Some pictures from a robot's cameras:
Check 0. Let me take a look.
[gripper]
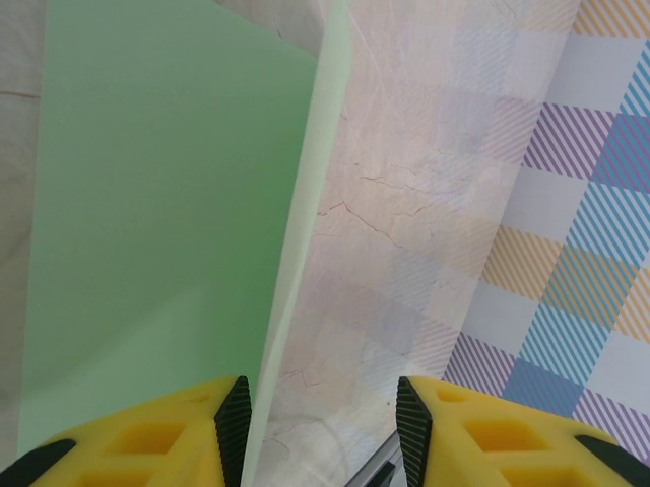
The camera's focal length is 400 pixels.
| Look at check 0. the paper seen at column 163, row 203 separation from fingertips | 0.062 m |
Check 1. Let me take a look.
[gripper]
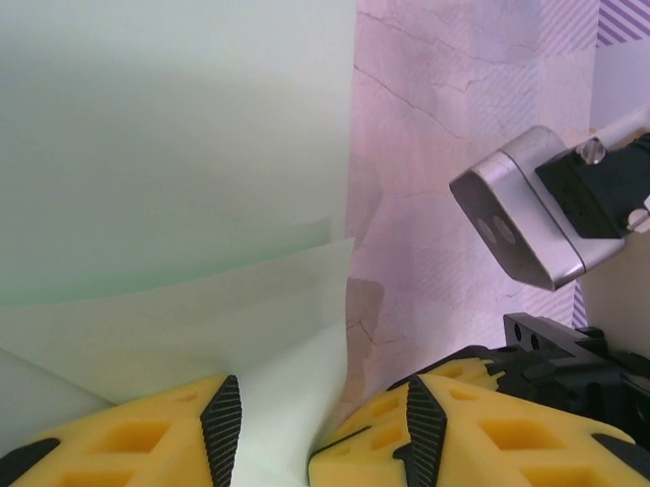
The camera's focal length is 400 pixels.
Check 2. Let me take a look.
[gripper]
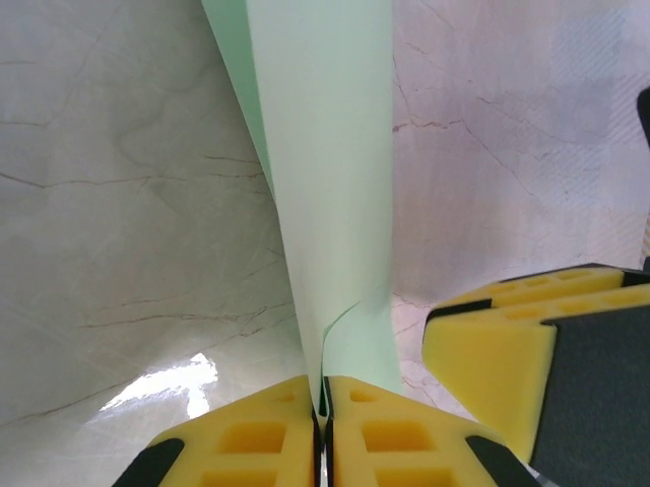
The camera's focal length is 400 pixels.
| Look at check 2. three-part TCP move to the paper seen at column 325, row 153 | Right by 0.001 m, up by 0.043 m, forward by 0.060 m |
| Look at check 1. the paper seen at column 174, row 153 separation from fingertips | 0.063 m |
